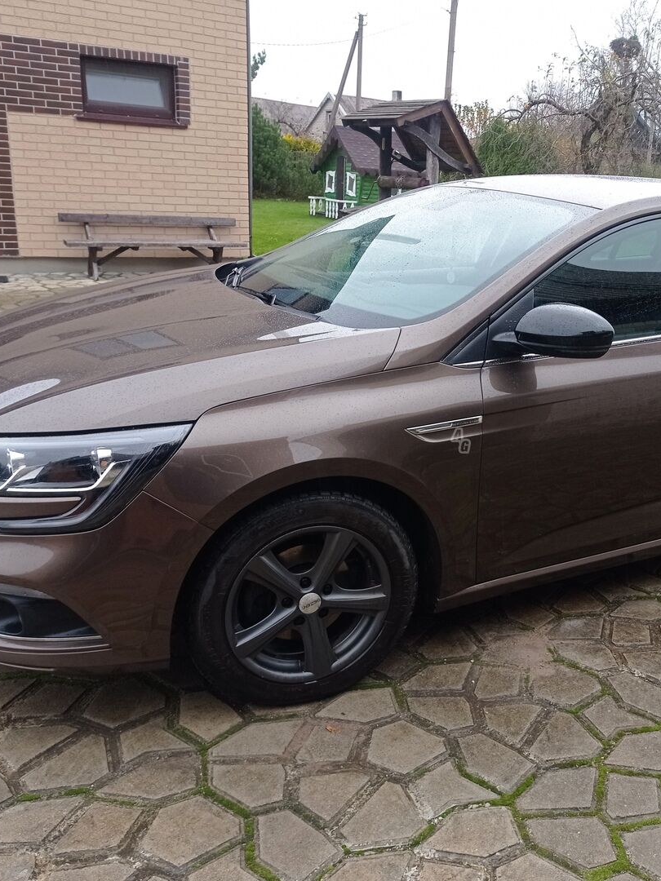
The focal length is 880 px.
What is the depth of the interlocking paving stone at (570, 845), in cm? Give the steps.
Endpoints: (531, 838), (610, 839)
True span ≈ 20.5 cm
Span in pixels = √((610 - 531)² + (839 - 838)²) = 79 px
Depth = focal length × true span / span in pixels = 880 × 20.5 / 79 = 228.4 cm
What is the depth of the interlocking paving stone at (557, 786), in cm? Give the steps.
Endpoints: (517, 800), (592, 797)
True span ≈ 21.1 cm
Span in pixels = √((592 - 517)² + (800 - 797)²) = 75 px
Depth = focal length × true span / span in pixels = 880 × 21.1 / 75 = 247.6 cm
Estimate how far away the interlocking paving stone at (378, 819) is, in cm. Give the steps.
Endpoints: (403, 789), (347, 846)
True span ≈ 20.7 cm
Span in pixels = √((403 - 347)² + (846 - 789)²) = 80 px
Depth = focal length × true span / span in pixels = 880 × 20.7 / 80 = 227.7 cm
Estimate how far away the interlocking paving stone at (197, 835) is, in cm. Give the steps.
Endpoints: (144, 850), (223, 809)
True span ≈ 22.5 cm
Span in pixels = √((223 - 144)² + (850 - 809)²) = 89 px
Depth = focal length × true span / span in pixels = 880 × 22.5 / 89 = 222.5 cm
